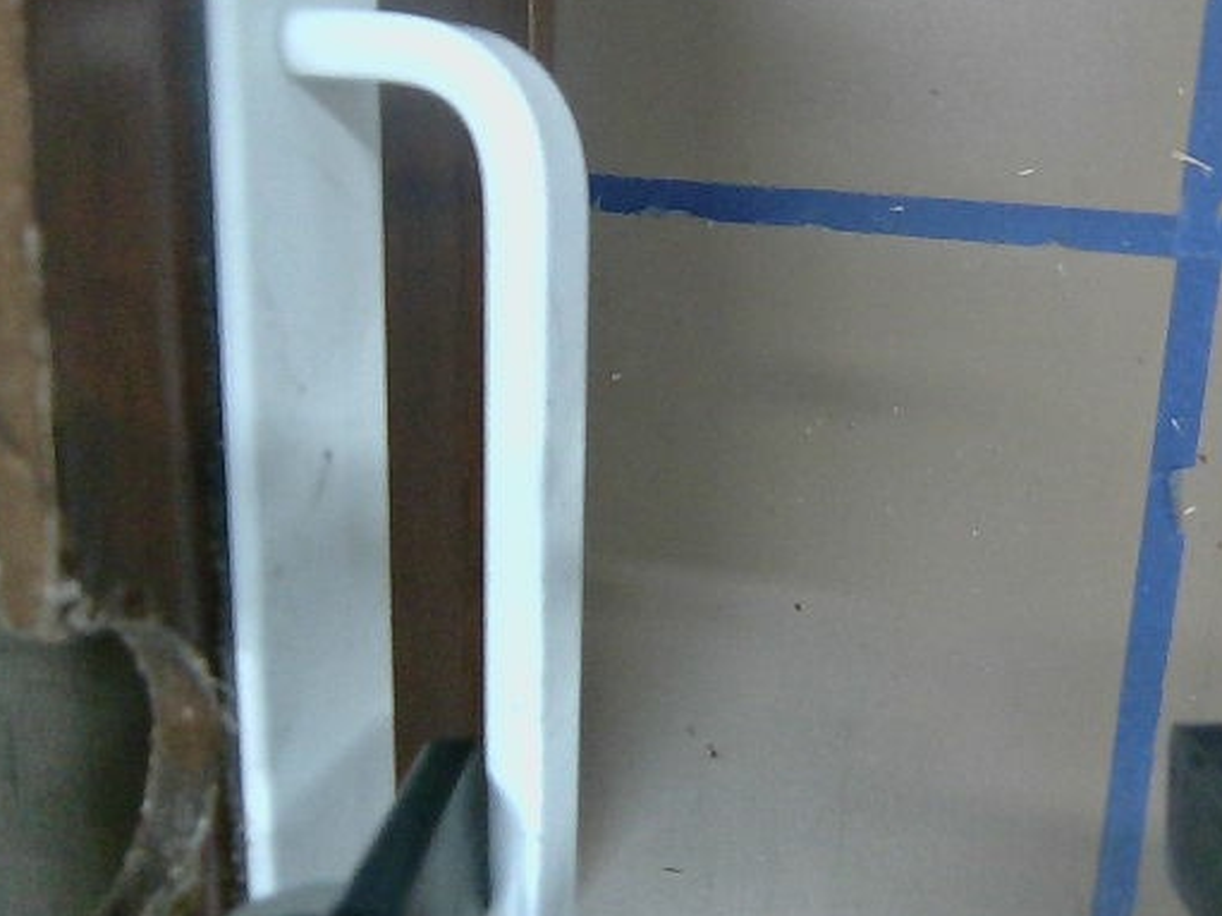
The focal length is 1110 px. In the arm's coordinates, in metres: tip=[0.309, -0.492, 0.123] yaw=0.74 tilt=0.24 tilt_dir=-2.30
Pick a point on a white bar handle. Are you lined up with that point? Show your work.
White bar handle: at (536, 446)
Going straight down, the gripper lands at: (912, 518)
Offset right in the picture ≈ -0.029 m
Offset up in the picture ≈ 0.051 m
Picture right, in the arm's axes = (cos(yaw), sin(yaw)) = (cos(0.74), sin(0.74)) = (0.738, 0.674)
Picture up, in the arm's axes = (-sin(yaw), cos(yaw)) = (-0.674, 0.738)
Move = offset right × picture right + offset up × picture up = -0.029 × (0.738, 0.674) + 0.051 × (-0.674, 0.738) = (-0.056, 0.018) m
Goal = tip + move = (0.309, -0.492) + (-0.056, 0.018) = (0.253, -0.474) m
Length of the move = √((-0.056)² + 0.018²) = 0.059 m
Lined up (within 0.02 m)? 0.059 ≥ 0.02, so no
